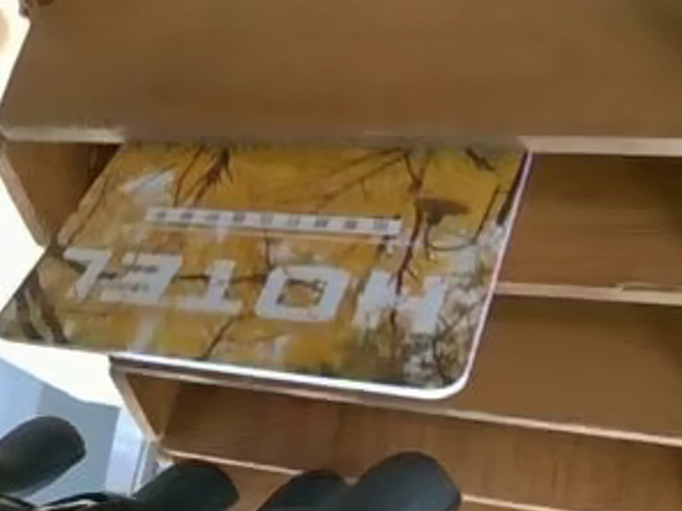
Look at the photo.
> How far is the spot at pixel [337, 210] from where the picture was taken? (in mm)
About 112 mm
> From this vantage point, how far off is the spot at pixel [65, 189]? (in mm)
About 150 mm
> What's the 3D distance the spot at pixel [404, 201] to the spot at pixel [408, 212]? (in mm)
About 2 mm
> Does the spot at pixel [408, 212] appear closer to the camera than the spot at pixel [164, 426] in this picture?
Yes
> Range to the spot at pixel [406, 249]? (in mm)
About 104 mm
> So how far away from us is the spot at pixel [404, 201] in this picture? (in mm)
About 110 mm
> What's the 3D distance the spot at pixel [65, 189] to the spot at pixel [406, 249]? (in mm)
About 66 mm
